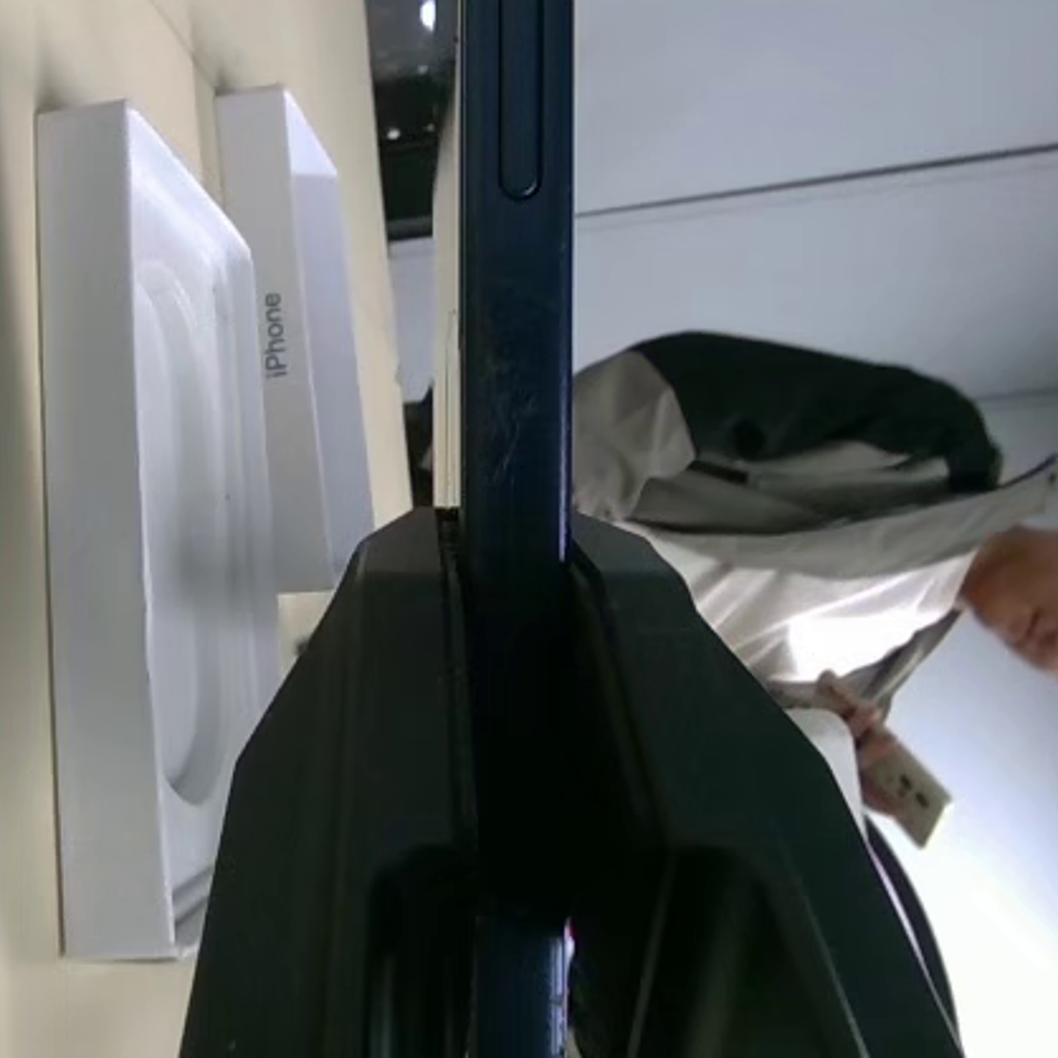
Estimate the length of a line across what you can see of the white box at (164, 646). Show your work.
Real size ≈ 18.3 cm
Edges: (146, 123), (176, 955)
Apparent size = √((176 − 146)² + (955 − 123)²) = 833 px
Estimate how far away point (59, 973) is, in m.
0.18
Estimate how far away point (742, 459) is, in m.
0.91
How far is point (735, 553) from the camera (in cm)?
90.4
